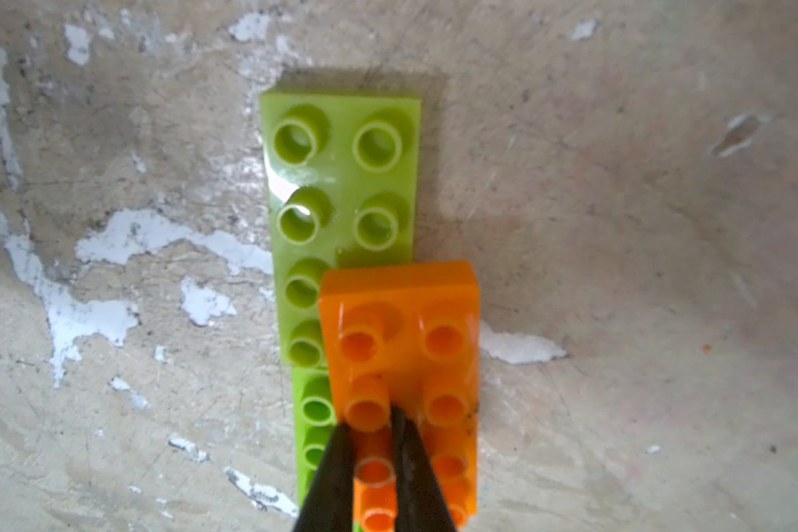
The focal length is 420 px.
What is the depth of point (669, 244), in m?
0.095
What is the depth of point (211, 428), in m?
0.135
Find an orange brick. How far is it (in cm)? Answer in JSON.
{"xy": [399, 315], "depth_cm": 8.5}
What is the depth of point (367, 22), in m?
0.084
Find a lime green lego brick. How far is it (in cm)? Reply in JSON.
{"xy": [341, 143], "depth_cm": 8.3}
